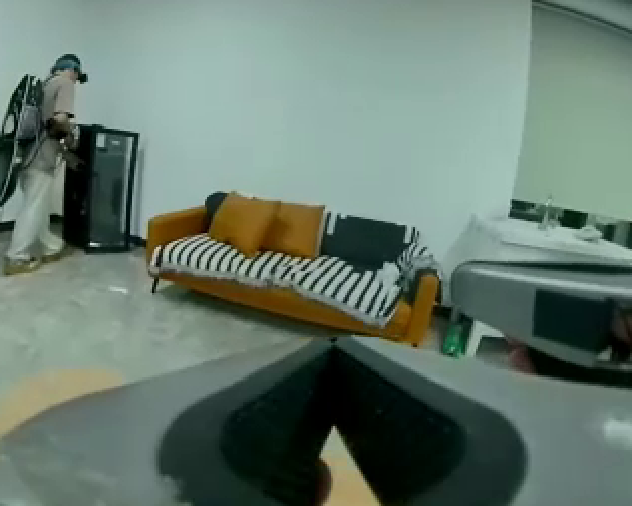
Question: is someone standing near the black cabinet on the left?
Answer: yes, there's a person standing right by it.

Question: How far apart, point to point, are the spot located at (x=45, y=155) and the striped sofa located at (x=277, y=268)? Answer in a sentence.
Answer: They're about 168 centimeters apart.

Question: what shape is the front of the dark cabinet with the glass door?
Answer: it's an upright rectangle.

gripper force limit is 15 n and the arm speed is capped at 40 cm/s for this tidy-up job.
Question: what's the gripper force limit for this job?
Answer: the gripper force limit is 15 n.

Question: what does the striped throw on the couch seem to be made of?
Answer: some kind of woven fabric

Question: How far apart, point to point, are point (x=91, y=249) and point (x=406, y=137)? Tell me briefly.
Answer: ~251 centimeters

Question: From where this photo was taken, how far away is point (x=197, y=266)? Tell me briefly.
Answer: 163 centimeters from the camera.

Question: I'd like the distance from the camera to point (x=546, y=193). Tell me briefly.
Answer: Roughly 174 centimeters.

